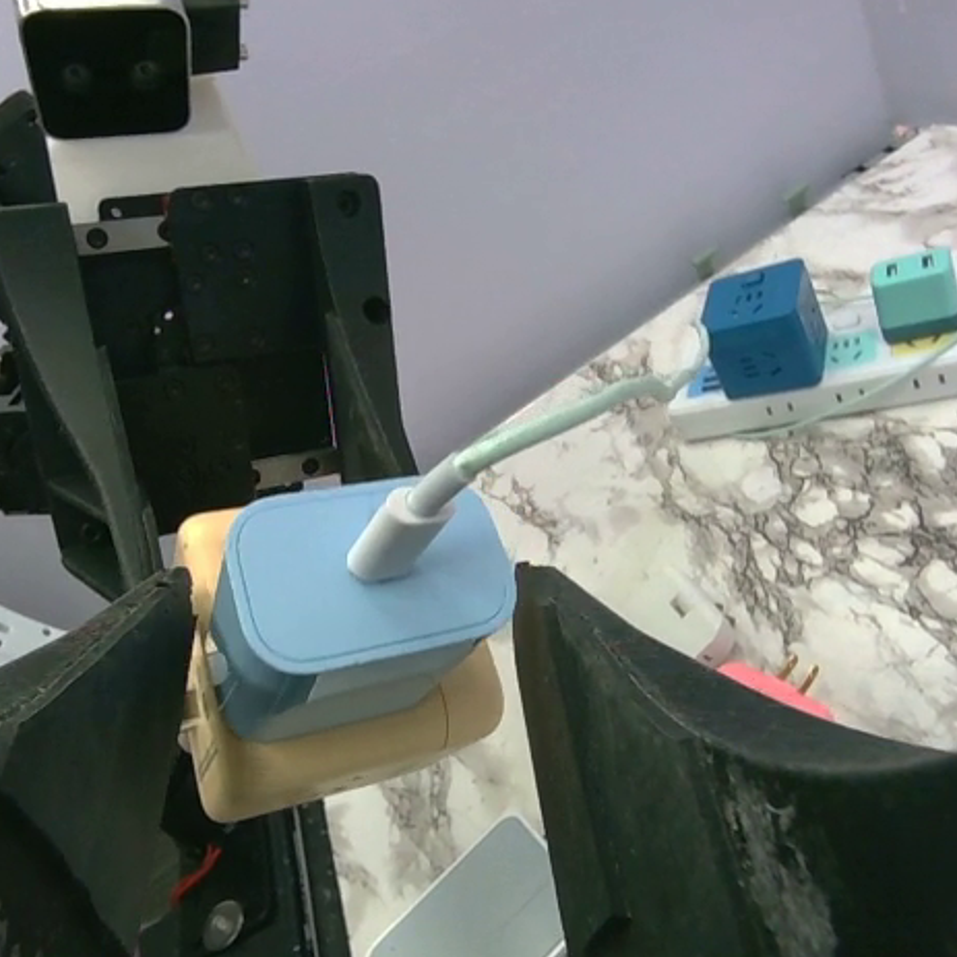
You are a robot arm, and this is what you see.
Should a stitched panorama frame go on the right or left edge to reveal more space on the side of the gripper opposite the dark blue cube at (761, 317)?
left
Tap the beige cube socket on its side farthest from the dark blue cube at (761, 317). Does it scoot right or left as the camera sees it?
right
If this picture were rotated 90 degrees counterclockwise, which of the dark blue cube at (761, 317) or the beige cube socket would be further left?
the dark blue cube
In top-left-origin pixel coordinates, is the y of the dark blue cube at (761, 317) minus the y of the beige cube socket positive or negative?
negative
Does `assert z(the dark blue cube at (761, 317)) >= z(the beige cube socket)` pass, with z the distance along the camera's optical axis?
yes
